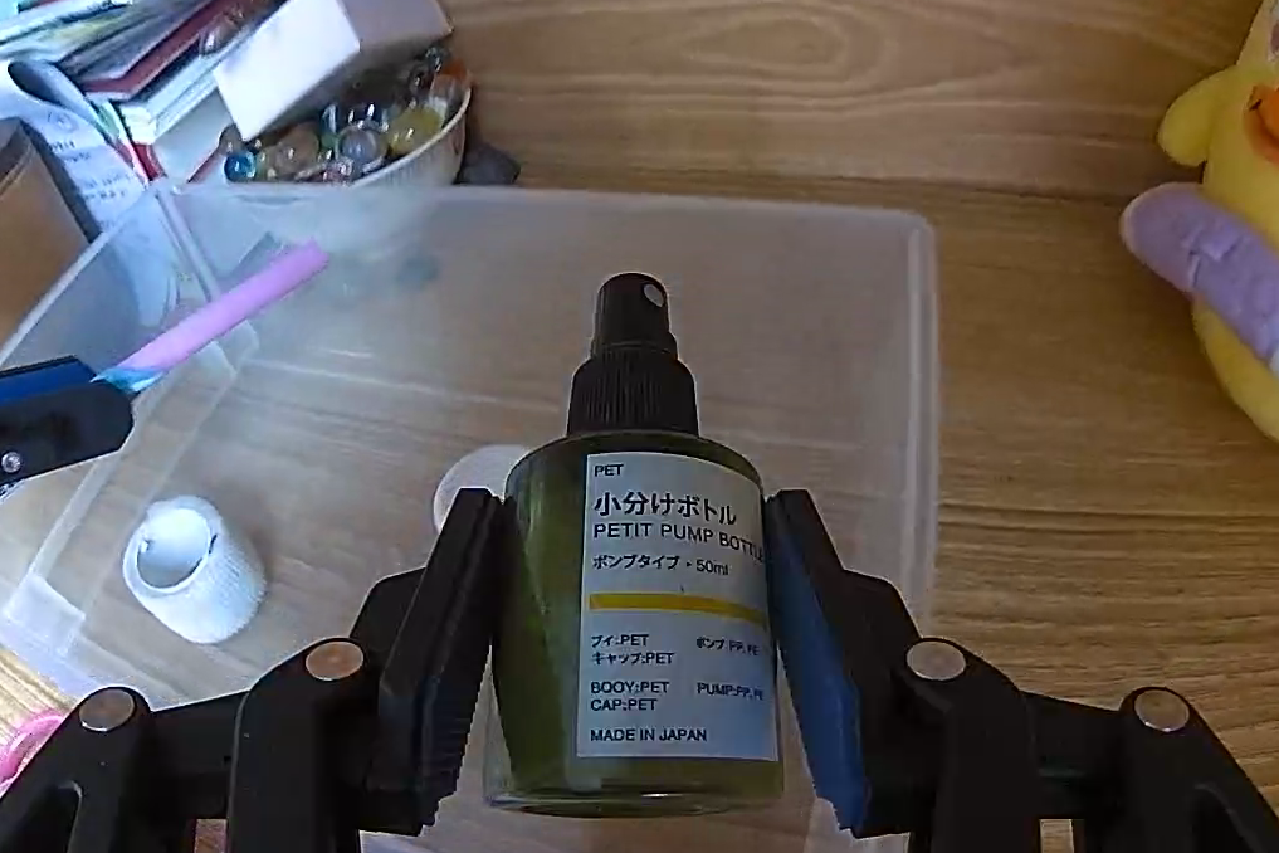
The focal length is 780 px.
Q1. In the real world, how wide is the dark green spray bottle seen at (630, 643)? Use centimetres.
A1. 3.2

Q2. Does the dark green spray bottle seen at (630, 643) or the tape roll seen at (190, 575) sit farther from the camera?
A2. tape roll

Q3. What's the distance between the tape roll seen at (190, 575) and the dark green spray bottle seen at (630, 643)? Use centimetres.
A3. 15.1

